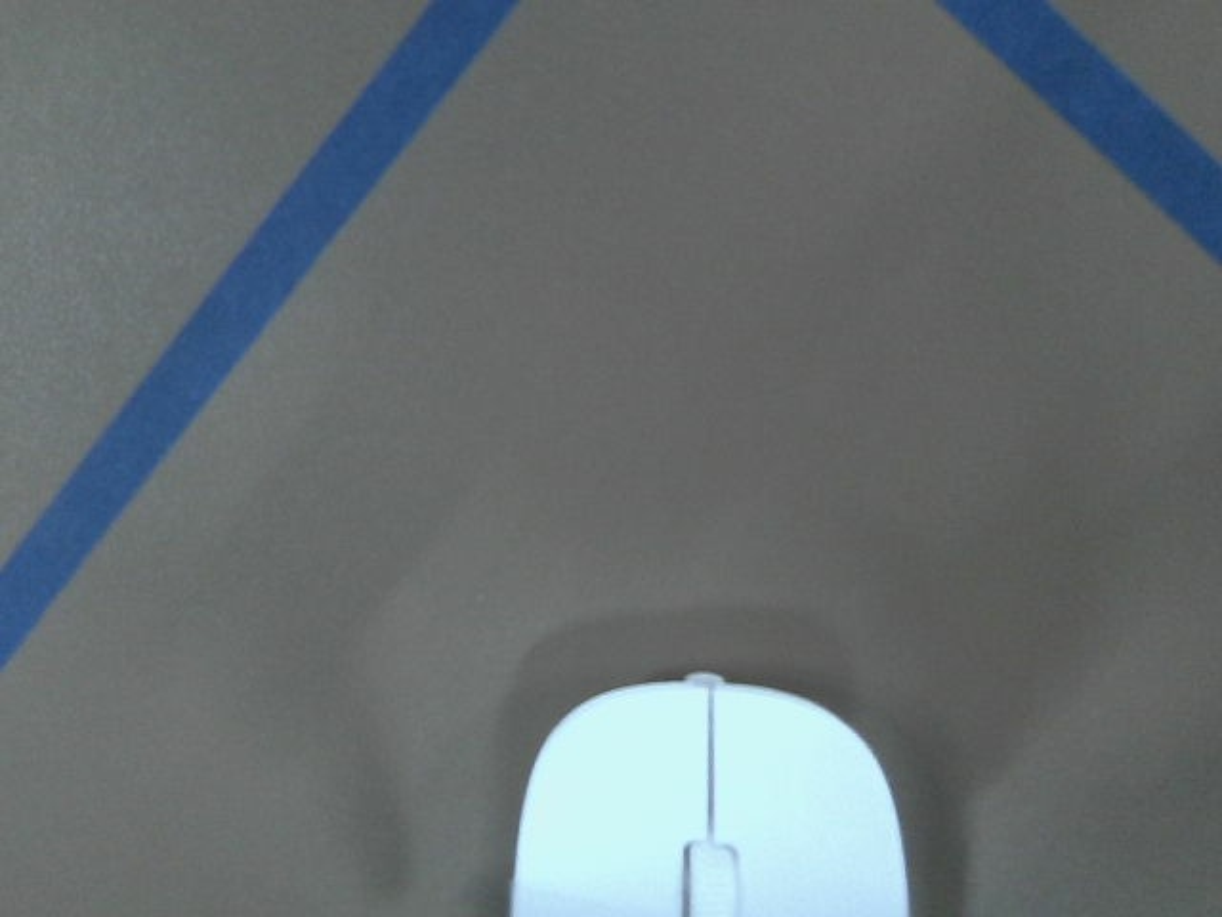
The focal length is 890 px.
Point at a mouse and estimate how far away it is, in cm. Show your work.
Position in the image: (701, 793)
Edges: (526, 794), (890, 794)
Apparent size = 890 − 526 = 364 px
Actual size ≈ 5.7 cm
Depth = focal length × actual size / apparent size = 890 × 5.7 / 364 = 13.9 cm
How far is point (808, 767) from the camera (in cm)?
13.8
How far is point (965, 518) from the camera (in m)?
0.148
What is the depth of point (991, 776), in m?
0.155
